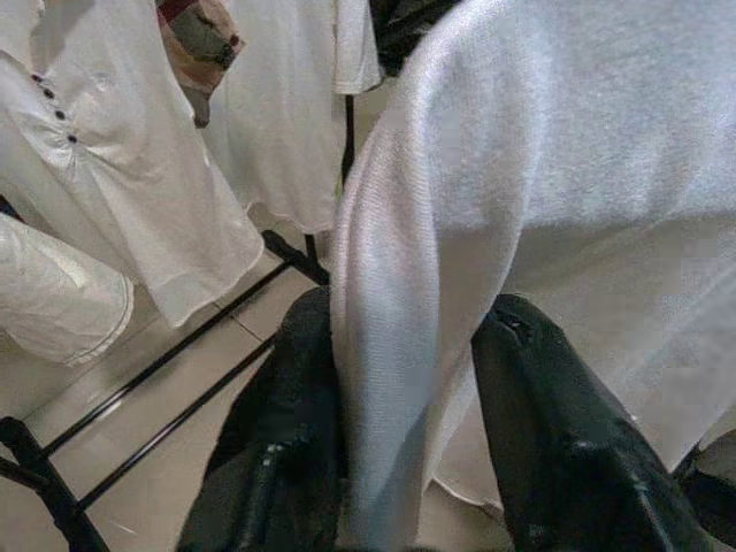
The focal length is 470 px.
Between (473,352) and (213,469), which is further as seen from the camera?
(473,352)

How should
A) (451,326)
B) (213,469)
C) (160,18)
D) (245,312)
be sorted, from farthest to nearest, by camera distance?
(245,312), (160,18), (451,326), (213,469)

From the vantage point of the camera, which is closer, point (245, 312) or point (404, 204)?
point (404, 204)

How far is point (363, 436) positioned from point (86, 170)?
598 mm

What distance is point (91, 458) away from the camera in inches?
31.60

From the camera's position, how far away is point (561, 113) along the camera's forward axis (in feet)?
0.234

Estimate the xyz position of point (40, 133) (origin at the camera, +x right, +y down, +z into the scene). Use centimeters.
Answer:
(-36.1, -15.7, 51.0)

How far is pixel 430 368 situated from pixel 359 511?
27 mm

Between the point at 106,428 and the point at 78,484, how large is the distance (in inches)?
3.70

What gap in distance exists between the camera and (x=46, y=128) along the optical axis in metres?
0.506

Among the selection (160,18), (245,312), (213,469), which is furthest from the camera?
(245,312)

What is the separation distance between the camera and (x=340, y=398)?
70mm

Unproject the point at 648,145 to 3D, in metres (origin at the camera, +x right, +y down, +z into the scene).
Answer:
(0.047, -0.022, 0.078)

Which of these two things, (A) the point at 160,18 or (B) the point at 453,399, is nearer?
(B) the point at 453,399

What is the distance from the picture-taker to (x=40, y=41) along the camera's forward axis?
0.461m

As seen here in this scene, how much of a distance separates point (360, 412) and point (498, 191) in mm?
39

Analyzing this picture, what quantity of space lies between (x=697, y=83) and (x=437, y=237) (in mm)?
49

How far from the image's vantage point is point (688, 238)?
10.0 centimetres

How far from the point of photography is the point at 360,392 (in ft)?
0.223

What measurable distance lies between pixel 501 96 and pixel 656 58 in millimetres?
27

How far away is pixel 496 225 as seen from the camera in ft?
0.240

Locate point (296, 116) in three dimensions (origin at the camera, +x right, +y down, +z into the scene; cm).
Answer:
(-11.4, -24.4, 71.3)

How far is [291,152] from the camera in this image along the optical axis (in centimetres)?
76.2
